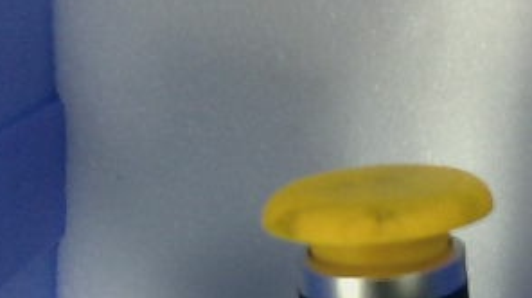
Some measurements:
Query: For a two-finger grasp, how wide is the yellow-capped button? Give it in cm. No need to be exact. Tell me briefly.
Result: Maybe 4cm.
